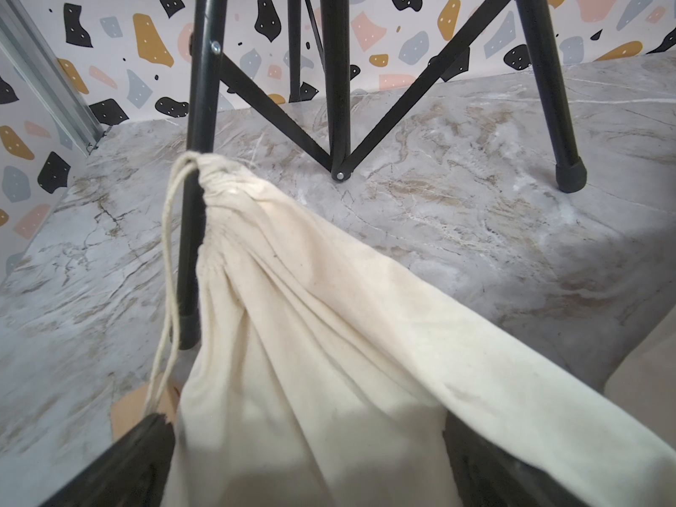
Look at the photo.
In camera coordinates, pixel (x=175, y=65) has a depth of 38 cm.
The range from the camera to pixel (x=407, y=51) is 41 cm.
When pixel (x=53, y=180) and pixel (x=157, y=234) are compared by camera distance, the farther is pixel (x=53, y=180).
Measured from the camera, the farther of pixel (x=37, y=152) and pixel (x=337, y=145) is pixel (x=37, y=152).
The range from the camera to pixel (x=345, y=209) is 26 cm.
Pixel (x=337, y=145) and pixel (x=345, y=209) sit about 5 cm from each other.
